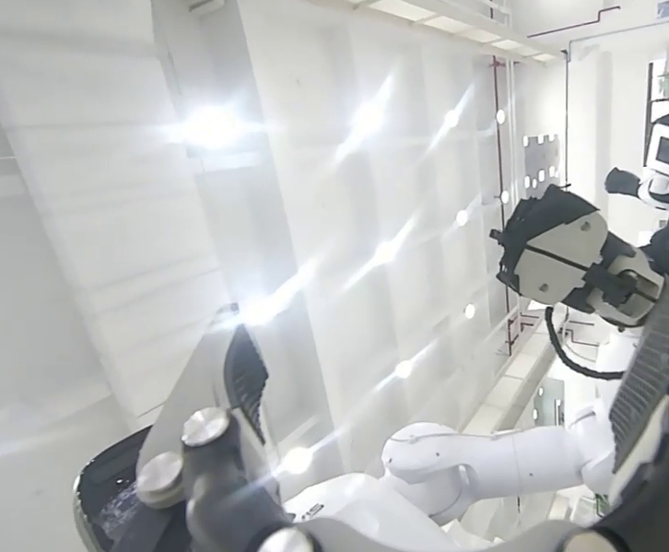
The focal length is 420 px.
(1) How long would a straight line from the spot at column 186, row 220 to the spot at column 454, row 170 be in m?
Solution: 4.10 meters.
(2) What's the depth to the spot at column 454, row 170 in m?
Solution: 6.59 meters.
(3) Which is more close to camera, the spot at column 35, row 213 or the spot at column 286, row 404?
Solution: The spot at column 35, row 213.
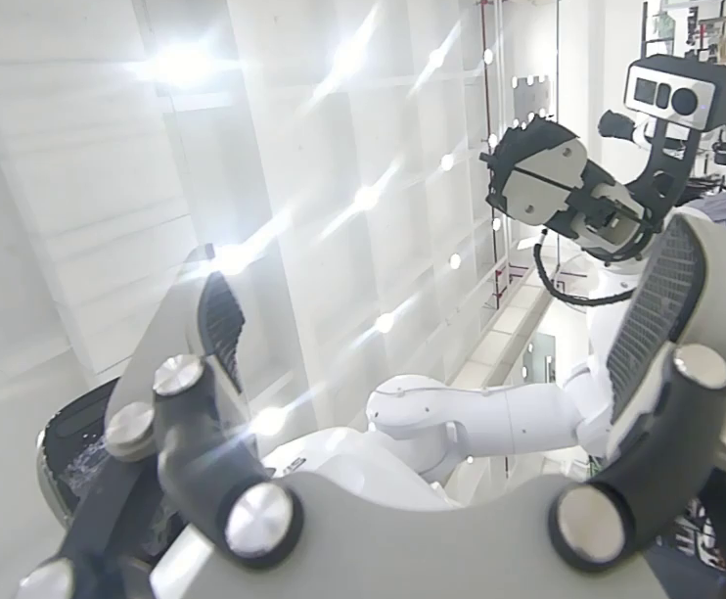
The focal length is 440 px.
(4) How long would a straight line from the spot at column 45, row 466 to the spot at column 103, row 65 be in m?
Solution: 4.43 meters.
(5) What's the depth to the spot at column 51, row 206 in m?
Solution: 3.95 meters.
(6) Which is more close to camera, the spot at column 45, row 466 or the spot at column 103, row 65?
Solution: The spot at column 45, row 466.
